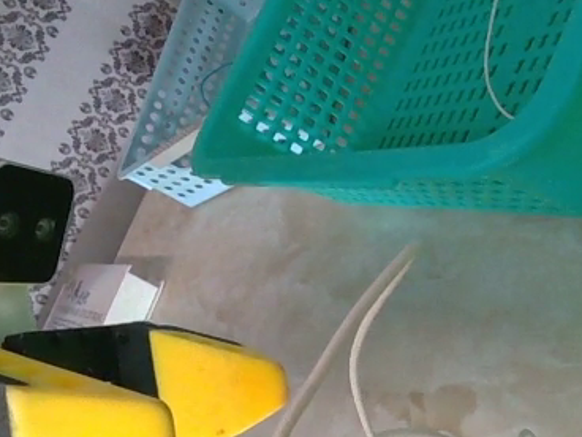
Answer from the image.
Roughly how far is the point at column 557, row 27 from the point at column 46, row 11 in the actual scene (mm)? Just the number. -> 613
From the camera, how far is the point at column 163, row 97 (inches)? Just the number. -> 25.3
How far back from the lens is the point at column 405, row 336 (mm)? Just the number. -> 338
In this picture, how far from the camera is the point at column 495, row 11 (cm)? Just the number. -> 41.2
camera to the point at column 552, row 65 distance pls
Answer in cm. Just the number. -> 20.7
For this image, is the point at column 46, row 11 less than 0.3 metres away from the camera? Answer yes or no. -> no
